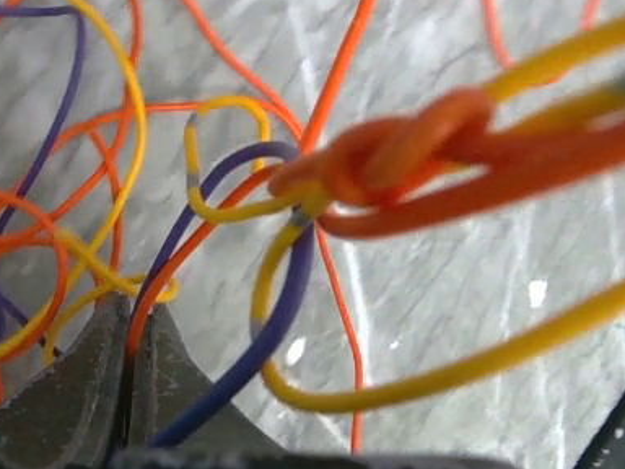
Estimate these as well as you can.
pixel (98, 62) camera depth (mm): 156
which nearer pixel (153, 249) or pixel (192, 381): pixel (192, 381)
proximity winner pixel (316, 56) vs pixel (131, 355): pixel (131, 355)
pixel (238, 111) distance from lens (mm): 182
pixel (316, 56) distance from pixel (139, 232) (mm): 71
estimated depth of pixel (139, 232) (mm): 168
